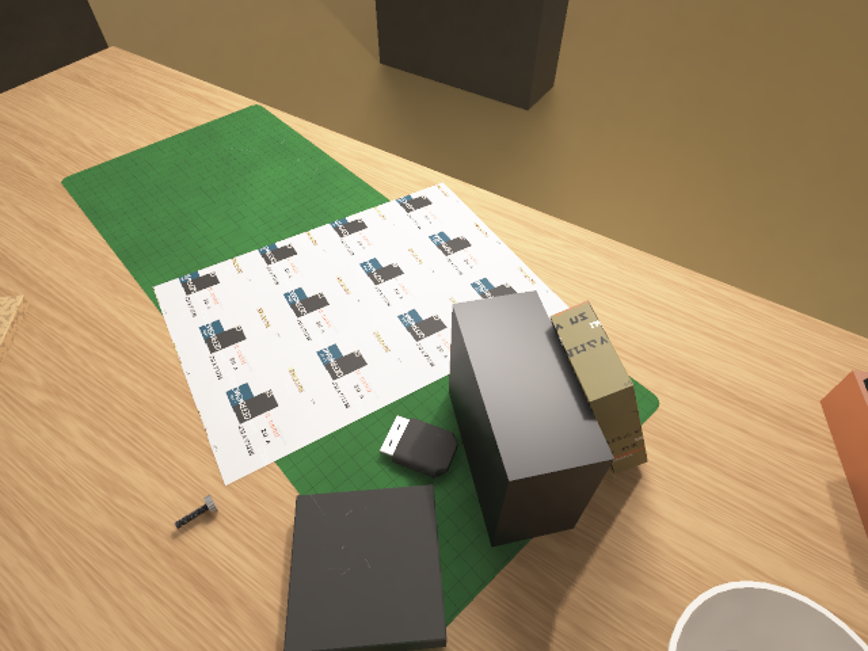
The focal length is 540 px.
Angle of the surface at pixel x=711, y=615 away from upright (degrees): 28 deg
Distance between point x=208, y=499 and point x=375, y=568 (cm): 12 centimetres
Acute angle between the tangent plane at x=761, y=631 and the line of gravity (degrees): 40 deg
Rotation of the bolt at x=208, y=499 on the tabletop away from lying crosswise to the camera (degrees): 37 deg
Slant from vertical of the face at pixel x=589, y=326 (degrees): 68 deg
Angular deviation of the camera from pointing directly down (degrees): 39 deg
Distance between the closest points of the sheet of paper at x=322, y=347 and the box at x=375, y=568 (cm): 4 centimetres
